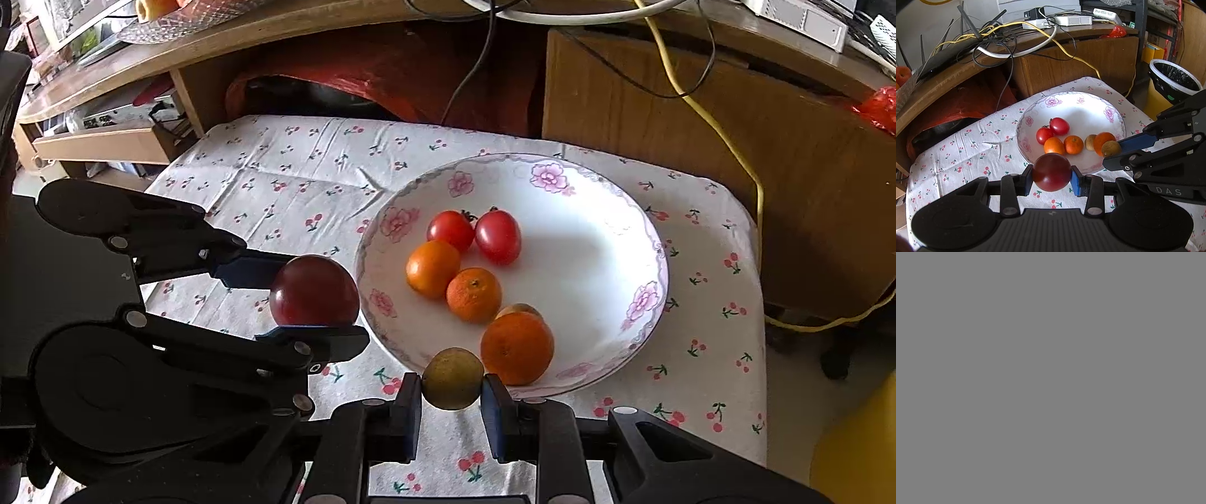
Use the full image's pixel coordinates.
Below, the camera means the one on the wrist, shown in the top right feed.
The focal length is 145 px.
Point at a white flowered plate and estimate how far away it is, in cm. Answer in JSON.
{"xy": [1070, 95], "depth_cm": 28.7}
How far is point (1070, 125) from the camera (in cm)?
26.6
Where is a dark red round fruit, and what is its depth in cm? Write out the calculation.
Location: (1052, 170)
Edge pixels: (1032, 172), (1071, 172)
Span in the image = 1071 − 1032 = 39 px
Real span ≈ 3.8 cm
Distance = focal length × real span / span in the image = 145 × 3.8 / 39 = 14.1 cm
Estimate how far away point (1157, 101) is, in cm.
44.3
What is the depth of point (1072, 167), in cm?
14.7
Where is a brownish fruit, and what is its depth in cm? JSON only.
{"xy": [1090, 142], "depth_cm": 21.5}
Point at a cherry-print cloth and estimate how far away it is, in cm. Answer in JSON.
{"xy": [960, 147], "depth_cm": 26.2}
